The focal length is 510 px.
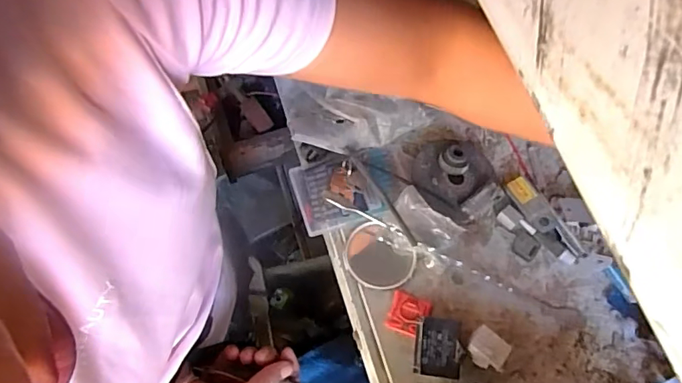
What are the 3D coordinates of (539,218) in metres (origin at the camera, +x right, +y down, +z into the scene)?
(0.183, 0.025, 0.474)

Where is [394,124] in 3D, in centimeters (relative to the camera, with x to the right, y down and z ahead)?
(5.2, -6.5, 49.3)

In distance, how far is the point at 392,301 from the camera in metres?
0.45

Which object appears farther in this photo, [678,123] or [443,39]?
[443,39]

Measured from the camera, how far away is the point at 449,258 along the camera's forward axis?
46.6cm

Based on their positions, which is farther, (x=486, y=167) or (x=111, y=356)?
(x=486, y=167)

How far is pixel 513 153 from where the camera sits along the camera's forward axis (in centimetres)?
52.2

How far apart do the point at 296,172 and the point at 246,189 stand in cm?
87.5

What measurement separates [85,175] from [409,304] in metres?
0.30

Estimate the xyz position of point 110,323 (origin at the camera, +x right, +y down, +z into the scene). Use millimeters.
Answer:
(-131, 75, 292)

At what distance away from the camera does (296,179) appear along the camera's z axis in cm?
49.2

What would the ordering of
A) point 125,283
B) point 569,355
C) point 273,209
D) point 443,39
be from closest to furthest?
point 125,283
point 443,39
point 569,355
point 273,209

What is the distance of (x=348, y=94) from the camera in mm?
478

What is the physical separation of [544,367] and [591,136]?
1.337ft

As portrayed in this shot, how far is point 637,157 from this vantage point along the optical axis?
0.08 metres

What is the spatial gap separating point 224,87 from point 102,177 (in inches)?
26.43

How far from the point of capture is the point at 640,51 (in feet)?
0.23

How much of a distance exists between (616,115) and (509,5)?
3.4 cm

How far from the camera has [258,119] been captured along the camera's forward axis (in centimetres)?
87.6

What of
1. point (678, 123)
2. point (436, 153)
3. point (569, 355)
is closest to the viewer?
point (678, 123)

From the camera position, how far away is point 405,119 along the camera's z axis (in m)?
0.49

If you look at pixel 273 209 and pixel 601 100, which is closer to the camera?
pixel 601 100

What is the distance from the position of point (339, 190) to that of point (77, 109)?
285 mm
